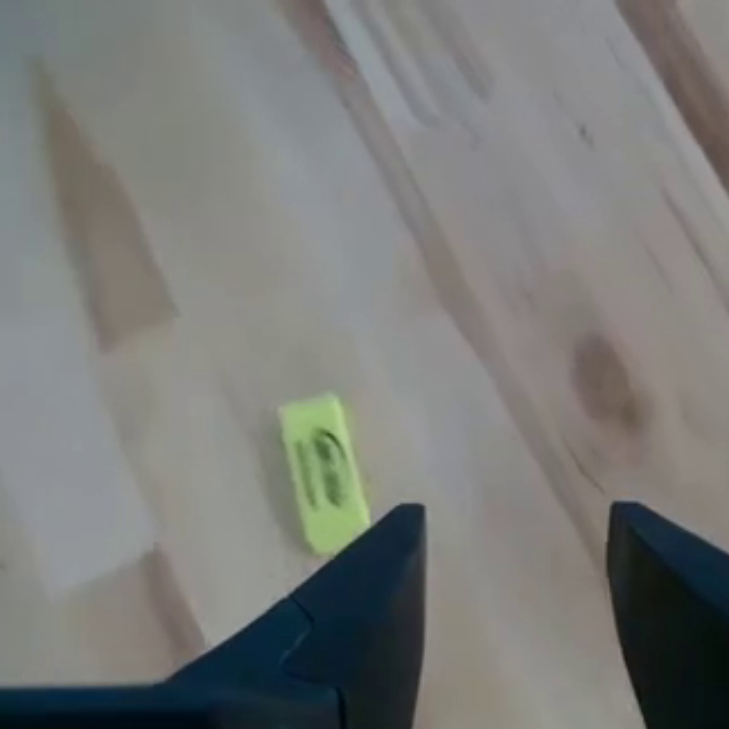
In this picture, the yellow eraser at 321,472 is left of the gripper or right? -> left
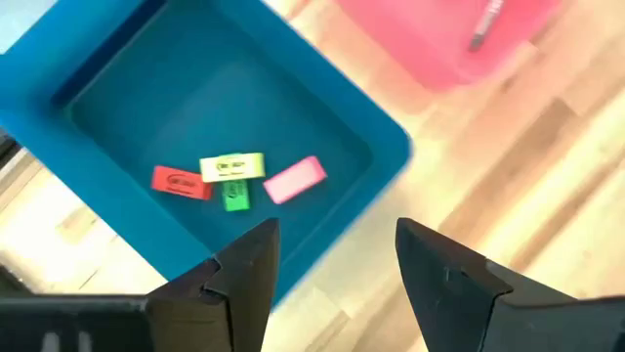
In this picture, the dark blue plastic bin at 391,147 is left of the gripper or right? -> right
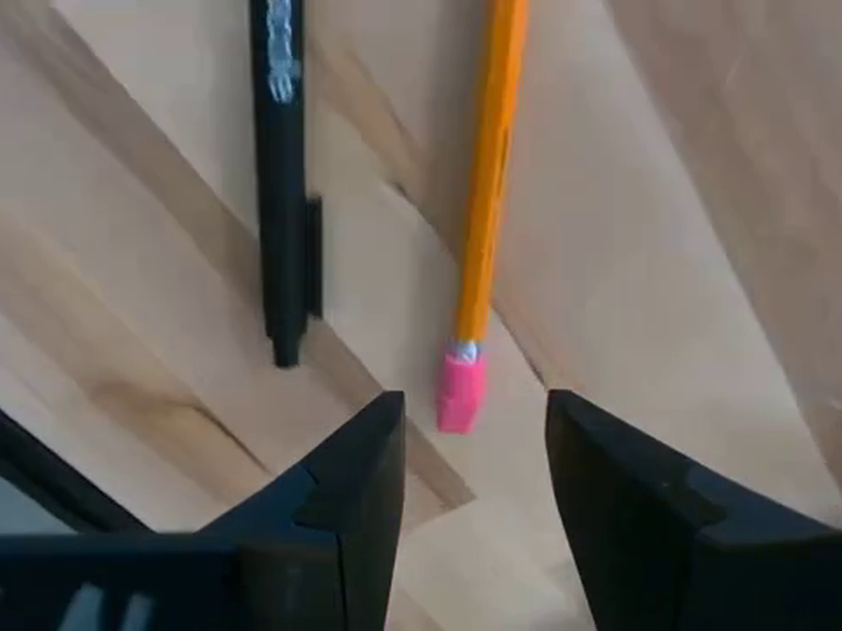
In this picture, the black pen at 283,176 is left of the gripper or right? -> left
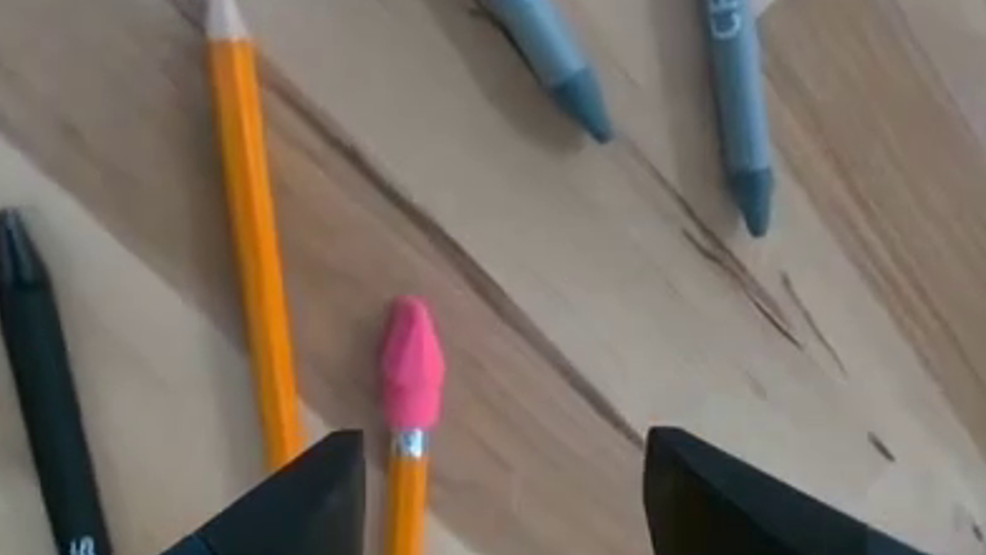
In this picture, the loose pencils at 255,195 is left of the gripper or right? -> left
